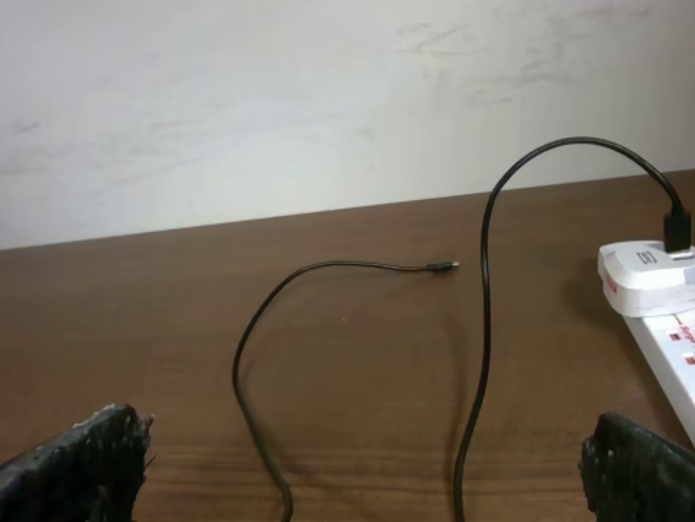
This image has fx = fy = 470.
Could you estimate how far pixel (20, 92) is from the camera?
622 mm
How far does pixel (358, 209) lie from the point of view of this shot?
626 mm
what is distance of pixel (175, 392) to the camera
382 mm
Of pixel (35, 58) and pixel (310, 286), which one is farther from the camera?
pixel (35, 58)
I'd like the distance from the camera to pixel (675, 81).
503 mm
